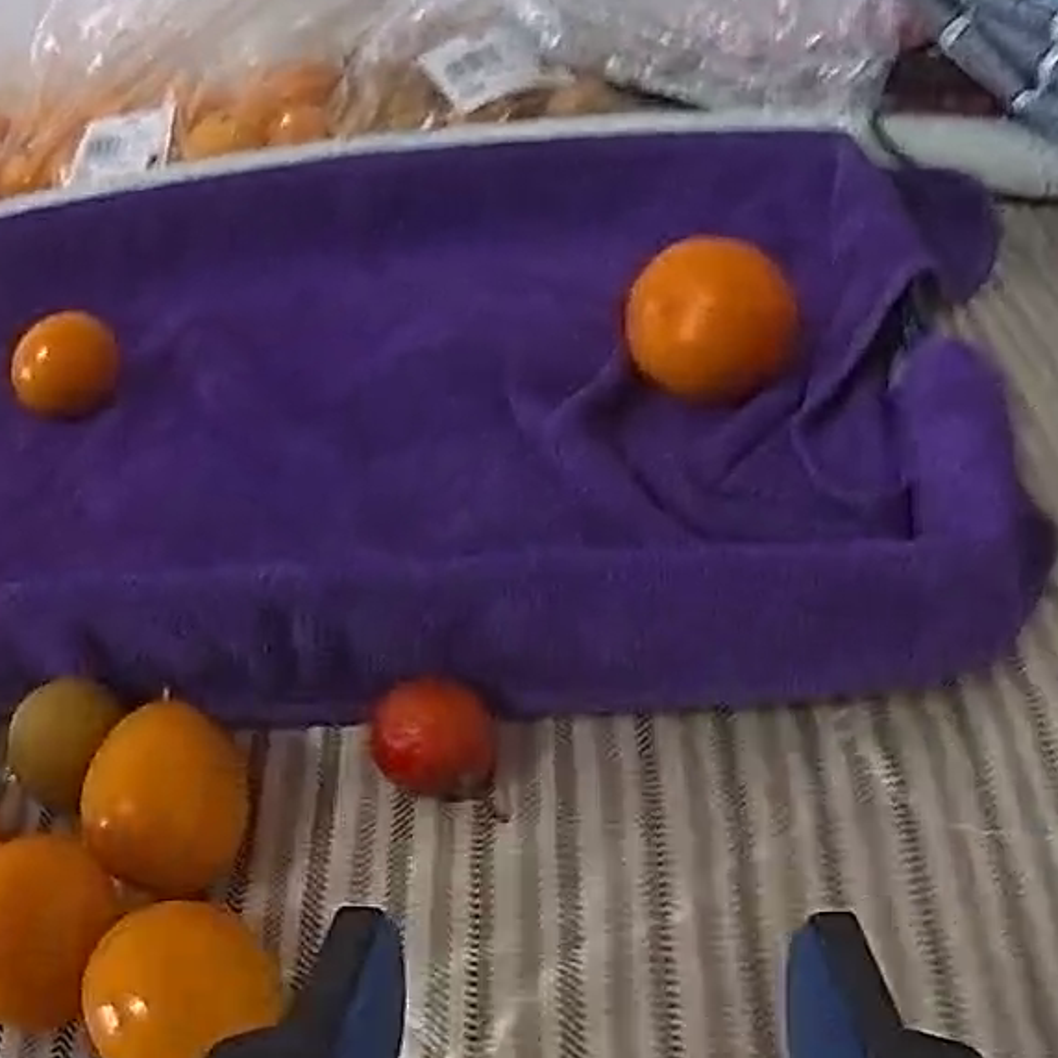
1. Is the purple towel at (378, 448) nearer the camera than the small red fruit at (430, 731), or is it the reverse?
The small red fruit
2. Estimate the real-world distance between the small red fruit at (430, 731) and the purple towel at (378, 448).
About 10.1 cm
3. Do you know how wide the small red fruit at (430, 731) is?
About 2.3 cm
